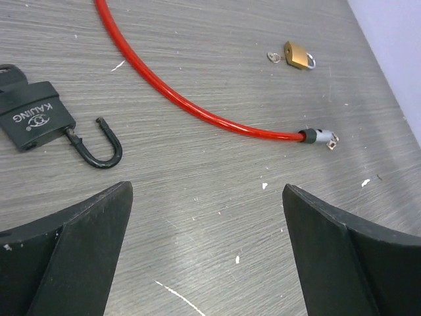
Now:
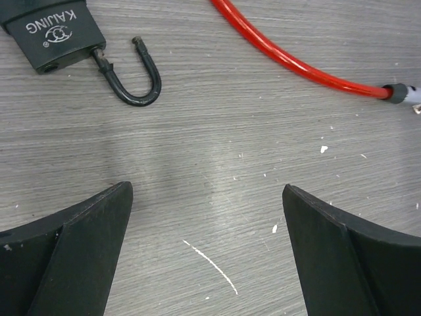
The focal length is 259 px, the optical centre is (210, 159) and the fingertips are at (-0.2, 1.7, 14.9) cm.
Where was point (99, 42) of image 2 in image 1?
[70, 123]
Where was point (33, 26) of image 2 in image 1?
[18, 117]
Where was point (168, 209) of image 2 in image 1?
[139, 253]
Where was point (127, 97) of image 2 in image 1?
[95, 162]
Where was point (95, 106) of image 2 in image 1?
[68, 173]
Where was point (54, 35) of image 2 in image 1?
[35, 121]
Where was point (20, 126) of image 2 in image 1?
[2, 196]
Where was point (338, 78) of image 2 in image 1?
[262, 130]
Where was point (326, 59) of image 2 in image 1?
[250, 118]
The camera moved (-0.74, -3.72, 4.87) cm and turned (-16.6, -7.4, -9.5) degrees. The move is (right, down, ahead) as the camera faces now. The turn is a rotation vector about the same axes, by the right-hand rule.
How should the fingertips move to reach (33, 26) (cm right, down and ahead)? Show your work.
In image 1: (18, 117)
Lens distortion: small
Without the rotation = (18, 117) rotated by (16.6, 7.4, 9.5) degrees = (64, 11)
Parallax in x = 64 - 33 = 31 px
Pixels from centre = 64 - 210 = -146 px
Depth = (focal length * move right - pixels from centre * move ahead) / parallax = (259 * (-0.74) - (-146) * 4.87) / 31 = (-191.66 - (-711.02)) / 31 = 519.36 / 31 = 16.8 cm
Right of the camera: about -11.7 cm
Down from the camera: about -8.8 cm
From the fingertips = (right, down, depth) - fingertips = (-11.7, -8.8, 16.8) - (-0.2, 1.7, 14.9) = (-11.5, -10.5, 1.9) cm
Would closing now pinch that exact spot? no
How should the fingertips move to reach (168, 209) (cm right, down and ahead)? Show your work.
In image 1: (139, 253)
Lens distortion: small
Without the rotation = (139, 253) rotated by (16.6, 7.4, 9.5) degrees = (169, 164)
Parallax in y = 164 - 209 = -45 px
Pixels from centre = 164 - 159 = 5 px
Depth = (focal length * move down - pixels from centre * move ahead) / parallax = (259 * (-3.72) - 5 * 4.87) / (-45) = (-963.48 - 24.35) / (-45) = -987.83 / (-45) = 22.0 cm
Right of the camera = (x - centre x) * depth / focal length = (168 - 210) * 22.0 / 259 = -3.6 cm
Down from the camera = (y - centre y) * depth / focal length = (209 - 159) * 22.0 / 259 = 4.2 cm
From the fingertips = (right, down, depth) - fingertips = (-3.6, 4.2, 22.0) - (-0.2, 1.7, 14.9) = (-3.4, 2.5, 7.1) cm
Would closing now pinch that exact spot? no
